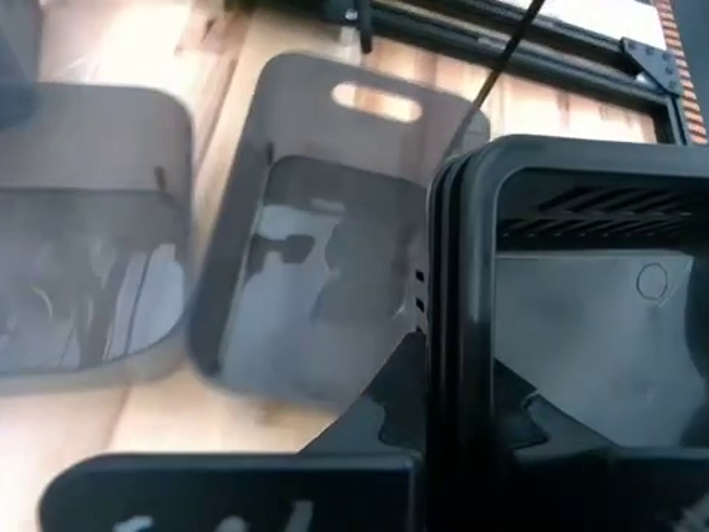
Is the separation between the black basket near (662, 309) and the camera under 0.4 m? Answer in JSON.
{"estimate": true}
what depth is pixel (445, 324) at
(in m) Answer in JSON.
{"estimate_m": 0.077}
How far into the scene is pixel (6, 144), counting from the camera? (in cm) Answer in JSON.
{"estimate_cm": 31.9}
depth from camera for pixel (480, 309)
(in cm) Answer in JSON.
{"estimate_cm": 7.3}
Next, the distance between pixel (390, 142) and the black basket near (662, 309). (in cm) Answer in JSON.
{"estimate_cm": 26.3}
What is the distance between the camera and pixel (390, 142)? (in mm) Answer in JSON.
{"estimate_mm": 380}
